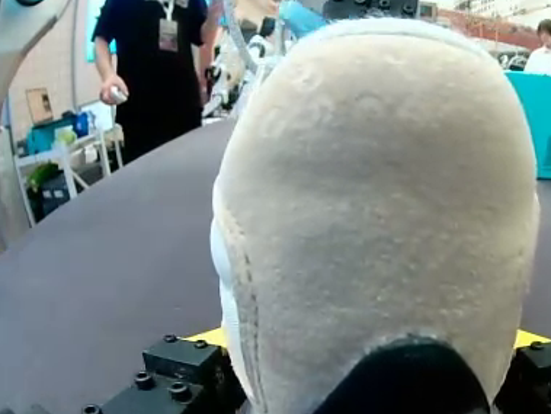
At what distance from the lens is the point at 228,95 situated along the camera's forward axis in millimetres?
4605

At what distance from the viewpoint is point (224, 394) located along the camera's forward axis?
82 millimetres

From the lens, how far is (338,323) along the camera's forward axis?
5.1 cm

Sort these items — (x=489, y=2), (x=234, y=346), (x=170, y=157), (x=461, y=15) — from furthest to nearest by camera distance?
(x=461, y=15) → (x=489, y=2) → (x=170, y=157) → (x=234, y=346)

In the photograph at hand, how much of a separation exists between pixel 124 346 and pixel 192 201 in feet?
0.640

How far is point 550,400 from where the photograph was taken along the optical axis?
0.123ft

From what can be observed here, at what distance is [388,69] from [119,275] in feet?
0.729

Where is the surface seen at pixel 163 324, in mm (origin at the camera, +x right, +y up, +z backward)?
(-67, -63, -156)

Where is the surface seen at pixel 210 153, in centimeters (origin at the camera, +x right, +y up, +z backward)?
(-11.6, 9.0, -51.7)

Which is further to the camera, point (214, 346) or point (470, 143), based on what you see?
point (214, 346)

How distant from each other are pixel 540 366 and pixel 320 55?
8.8cm

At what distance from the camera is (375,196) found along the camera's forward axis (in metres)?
0.049

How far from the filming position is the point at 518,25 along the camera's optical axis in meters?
3.965

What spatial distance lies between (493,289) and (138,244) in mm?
256

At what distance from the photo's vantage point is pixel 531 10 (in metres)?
3.574

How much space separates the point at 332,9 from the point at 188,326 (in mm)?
180

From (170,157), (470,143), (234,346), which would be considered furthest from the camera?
(170,157)

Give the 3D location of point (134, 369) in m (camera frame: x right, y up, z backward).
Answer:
(-0.077, -0.076, -0.126)

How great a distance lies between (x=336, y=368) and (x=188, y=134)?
2.524 ft

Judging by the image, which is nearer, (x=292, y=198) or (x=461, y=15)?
(x=292, y=198)

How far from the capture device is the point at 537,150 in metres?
0.273

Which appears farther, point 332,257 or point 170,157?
point 170,157

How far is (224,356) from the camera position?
0.086 m
